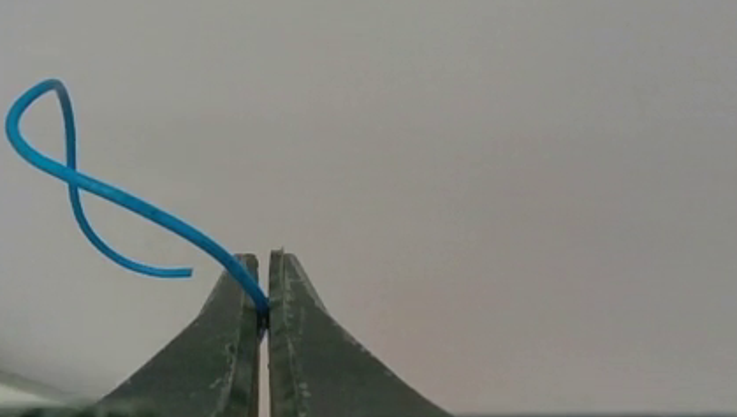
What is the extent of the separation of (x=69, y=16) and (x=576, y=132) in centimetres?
37.4

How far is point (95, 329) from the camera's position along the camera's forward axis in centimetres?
81.1

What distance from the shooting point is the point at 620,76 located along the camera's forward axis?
0.44 meters

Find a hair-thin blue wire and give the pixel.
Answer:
[99, 189]

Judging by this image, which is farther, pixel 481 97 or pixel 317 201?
pixel 317 201

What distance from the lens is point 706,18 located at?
0.41m

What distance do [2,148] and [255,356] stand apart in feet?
2.22

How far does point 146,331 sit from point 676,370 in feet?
1.61

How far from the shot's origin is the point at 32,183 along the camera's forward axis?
694 mm

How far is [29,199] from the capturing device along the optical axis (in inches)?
28.01

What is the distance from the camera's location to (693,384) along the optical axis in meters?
0.55

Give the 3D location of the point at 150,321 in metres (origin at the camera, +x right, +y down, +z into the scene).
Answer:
(-0.224, 0.115, 0.761)

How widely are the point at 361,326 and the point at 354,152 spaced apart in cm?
17.4

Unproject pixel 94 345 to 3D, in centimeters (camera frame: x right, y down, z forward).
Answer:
(-31.1, 15.5, 83.4)

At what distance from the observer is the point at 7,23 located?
580mm

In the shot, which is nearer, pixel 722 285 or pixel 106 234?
pixel 722 285

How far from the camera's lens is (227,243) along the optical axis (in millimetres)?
642

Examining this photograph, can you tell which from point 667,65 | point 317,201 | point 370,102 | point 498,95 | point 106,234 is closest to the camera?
point 667,65
